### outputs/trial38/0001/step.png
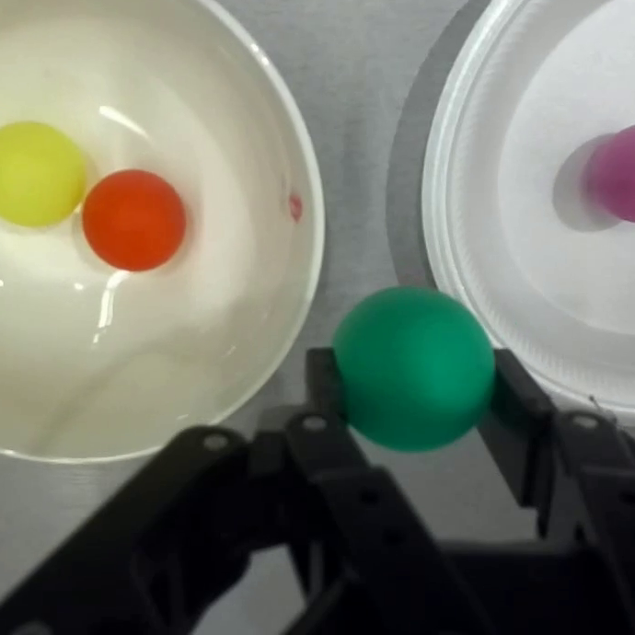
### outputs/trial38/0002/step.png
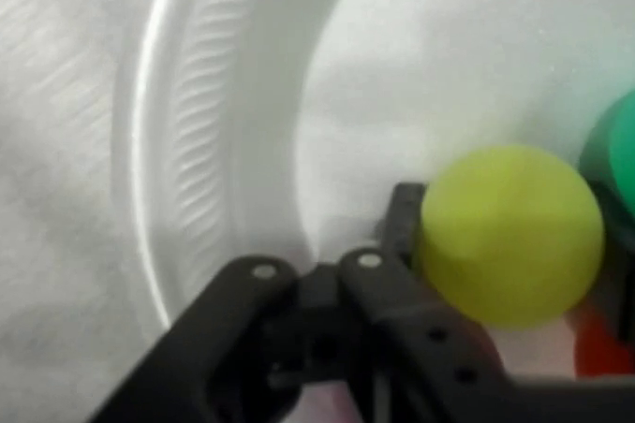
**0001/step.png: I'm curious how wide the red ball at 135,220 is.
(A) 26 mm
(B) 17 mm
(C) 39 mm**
C

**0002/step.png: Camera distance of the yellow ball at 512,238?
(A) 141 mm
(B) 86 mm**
A

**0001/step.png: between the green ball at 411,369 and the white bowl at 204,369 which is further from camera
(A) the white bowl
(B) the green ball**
A

